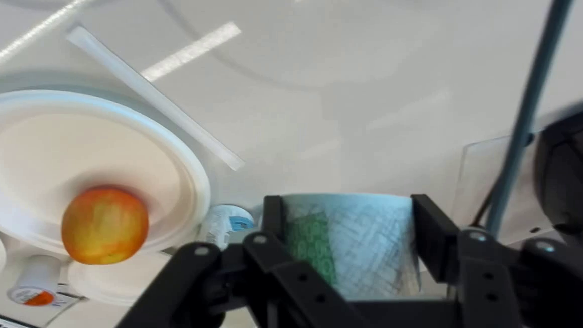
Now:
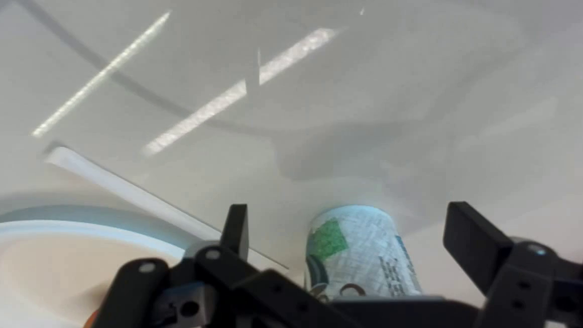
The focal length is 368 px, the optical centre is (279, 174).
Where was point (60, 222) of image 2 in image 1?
[71, 94]
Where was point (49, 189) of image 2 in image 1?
[62, 68]
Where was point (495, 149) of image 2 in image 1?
[395, 61]
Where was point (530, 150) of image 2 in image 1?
[417, 64]
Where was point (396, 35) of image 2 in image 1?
out of view
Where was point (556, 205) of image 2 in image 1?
[434, 112]
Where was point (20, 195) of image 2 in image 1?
[34, 71]
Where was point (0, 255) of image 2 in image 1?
out of view
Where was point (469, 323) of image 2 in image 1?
on the gripper
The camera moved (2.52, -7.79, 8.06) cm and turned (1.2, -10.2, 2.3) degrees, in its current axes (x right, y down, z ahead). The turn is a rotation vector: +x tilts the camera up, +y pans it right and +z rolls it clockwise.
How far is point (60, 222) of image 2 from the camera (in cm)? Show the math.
In image 1: (71, 94)
Lens distortion: small
With the camera's turn undone = (71, 94) rotated by (-1.2, 10.2, -2.3) degrees = (148, 114)
Parallax in y = 114 - 222 = -108 px
Pixels from centre = 114 - 174 = -60 px
Depth = (focal length * move down - pixels from centre * move ahead) / parallax = (368 * (-7.79) - (-60) * 8.06) / (-108) = (-2866.72 - (-483.6)) / (-108) = -2383.12 / (-108) = 22.1 cm
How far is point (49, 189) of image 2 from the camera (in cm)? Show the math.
In image 1: (62, 68)
Lens distortion: small
With the camera's turn undone = (62, 68) rotated by (-1.2, 10.2, -2.3) degrees = (140, 91)
Parallax in y = 91 - 189 = -98 px
Pixels from centre = 91 - 174 = -83 px
Depth = (focal length * move down - pixels from centre * move ahead) / parallax = (368 * (-7.79) - (-83) * 8.06) / (-98) = (-2866.72 - (-668.98)) / (-98) = -2197.74 / (-98) = 22.4 cm
